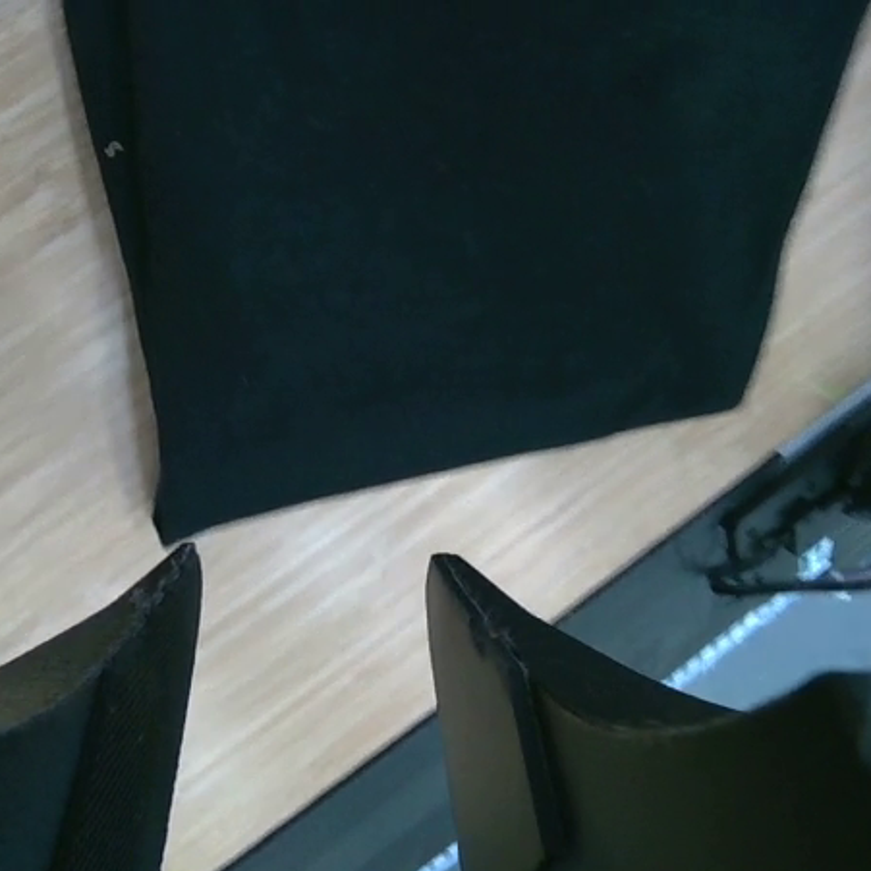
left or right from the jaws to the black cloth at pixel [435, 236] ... right
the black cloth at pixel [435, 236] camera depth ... 9.3 inches
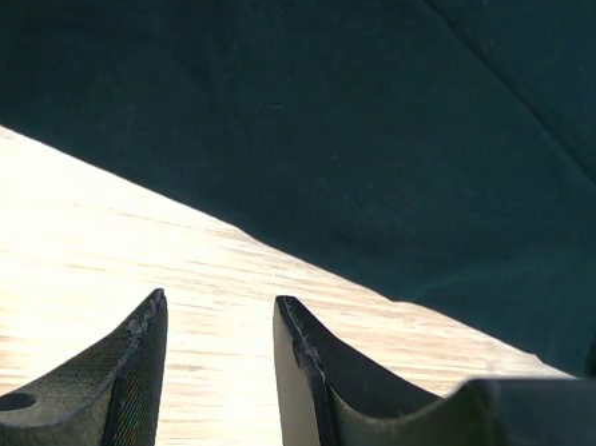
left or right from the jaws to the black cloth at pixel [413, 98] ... right
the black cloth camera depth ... 9.4 inches
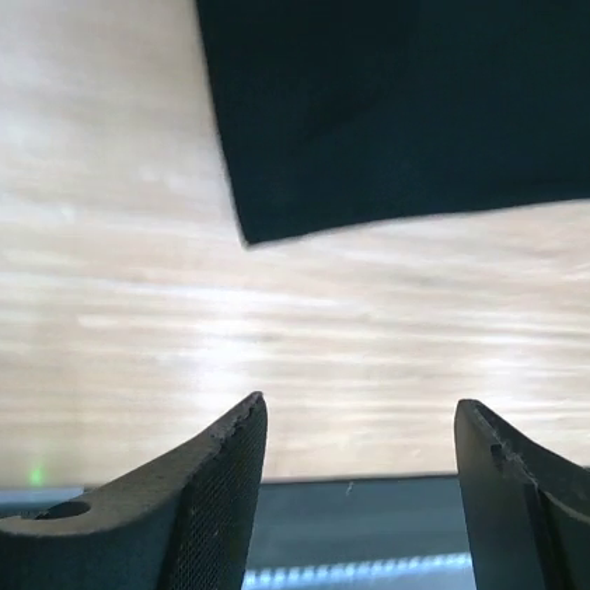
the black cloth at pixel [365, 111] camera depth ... 7.7 inches
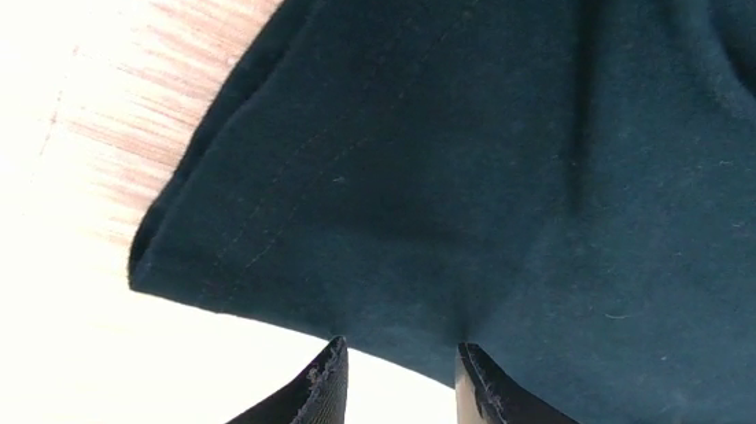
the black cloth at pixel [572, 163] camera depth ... 5.0 inches
